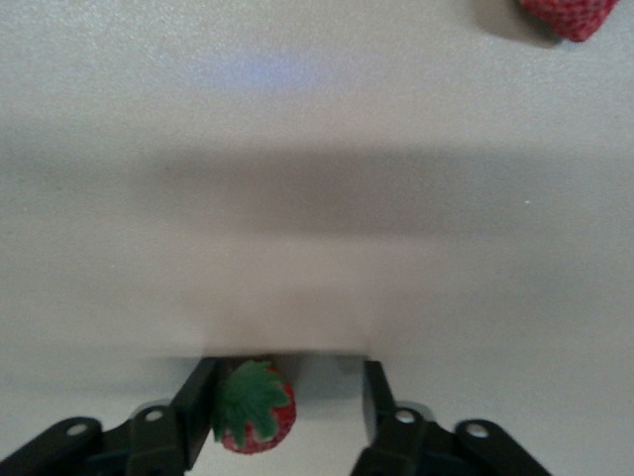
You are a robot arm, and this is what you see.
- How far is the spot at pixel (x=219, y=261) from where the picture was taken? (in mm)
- 134 mm
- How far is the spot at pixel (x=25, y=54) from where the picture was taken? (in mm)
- 109 mm
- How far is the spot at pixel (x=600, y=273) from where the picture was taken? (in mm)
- 146 mm
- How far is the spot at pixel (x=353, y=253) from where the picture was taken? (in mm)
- 136 mm
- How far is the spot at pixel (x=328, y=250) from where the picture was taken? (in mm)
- 136 mm
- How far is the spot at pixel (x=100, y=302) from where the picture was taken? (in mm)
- 136 mm
